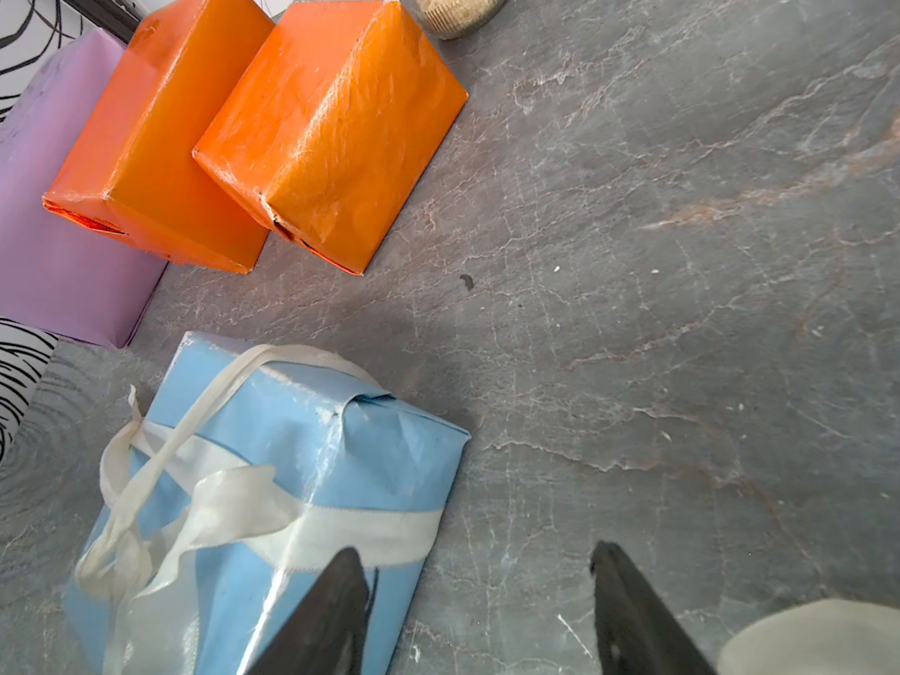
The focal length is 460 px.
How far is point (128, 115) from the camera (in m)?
0.320
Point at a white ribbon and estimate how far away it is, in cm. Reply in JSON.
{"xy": [130, 570], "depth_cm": 16.7}
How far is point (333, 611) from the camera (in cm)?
7.5
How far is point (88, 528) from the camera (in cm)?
36.6
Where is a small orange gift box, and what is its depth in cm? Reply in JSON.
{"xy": [319, 144], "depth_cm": 25.0}
